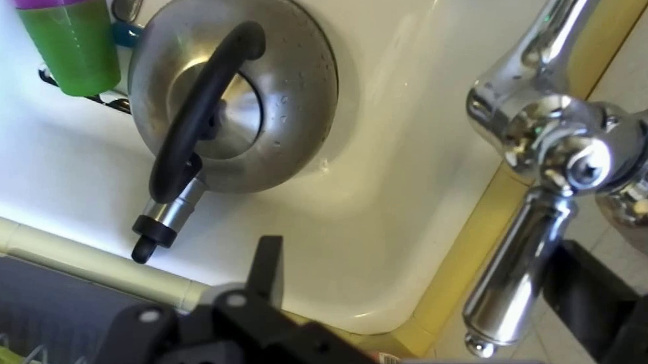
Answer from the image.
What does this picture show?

A metal kettle with a black handle sits in a white sink beside a green cup, with a chrome faucet on the right and black gripper parts at the edge.

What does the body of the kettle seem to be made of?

Brushed metal, likely stainless steel

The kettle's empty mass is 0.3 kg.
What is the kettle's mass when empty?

0.3 kg

Could you tell me how far apart the grey rack at pixel (21, 293) and the spot at (539, 50) really are?

The spot at (539, 50) lies at a distance from the grey rack at pixel (21, 293) of about 402 mm.

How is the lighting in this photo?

The scene is brightly lit, with strong highlights on the white basin and shiny metal.

